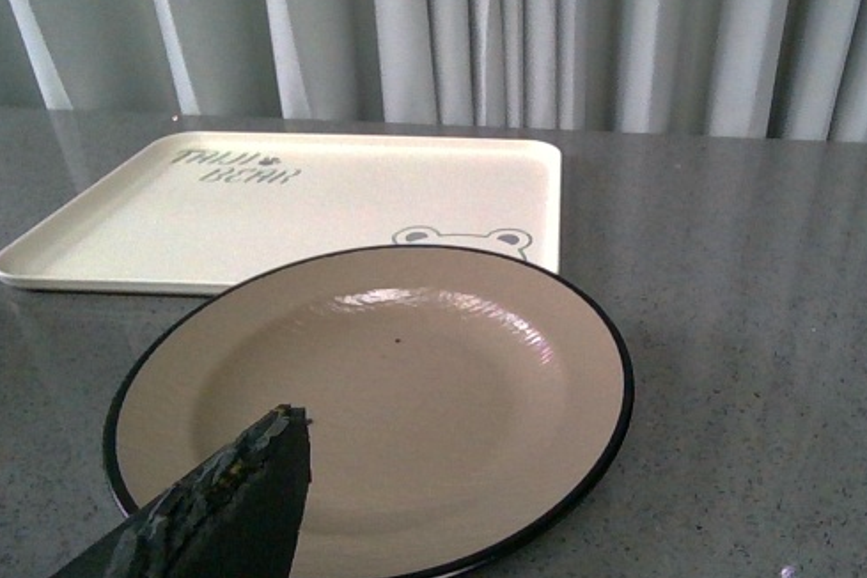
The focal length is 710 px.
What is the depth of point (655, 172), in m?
0.626
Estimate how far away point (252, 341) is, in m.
0.345
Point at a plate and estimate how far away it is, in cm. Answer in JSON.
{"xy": [460, 380], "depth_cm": 34.2}
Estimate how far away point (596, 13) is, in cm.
65.4
